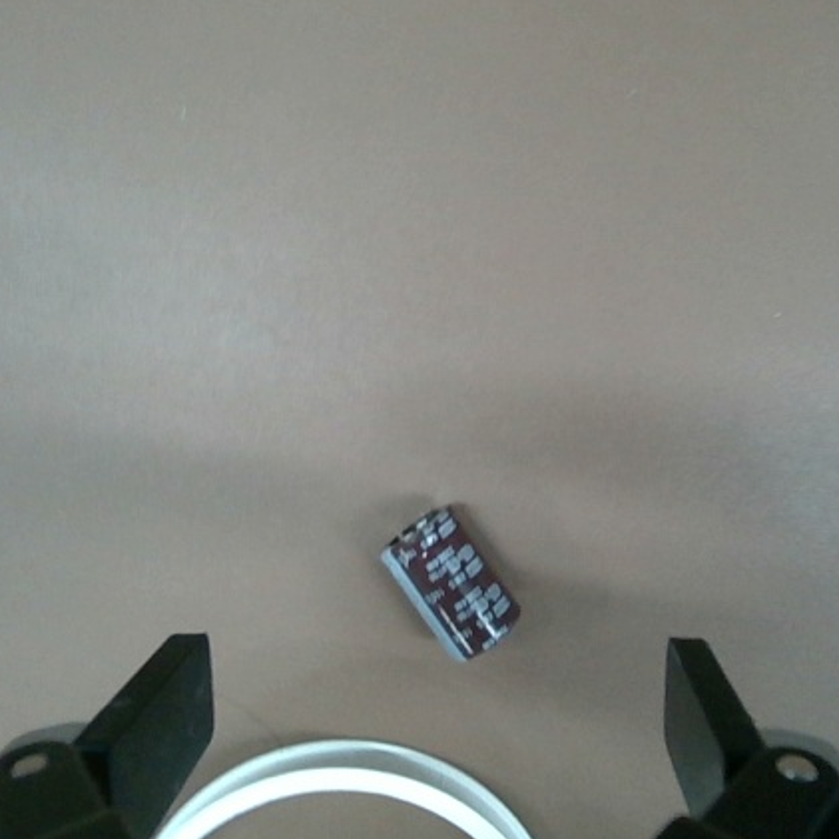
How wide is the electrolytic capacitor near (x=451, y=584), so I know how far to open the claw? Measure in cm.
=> Around 2.9 cm.
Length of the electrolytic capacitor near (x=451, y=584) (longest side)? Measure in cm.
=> Around 5.0 cm.
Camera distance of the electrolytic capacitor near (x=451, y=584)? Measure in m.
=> Around 0.258 m.
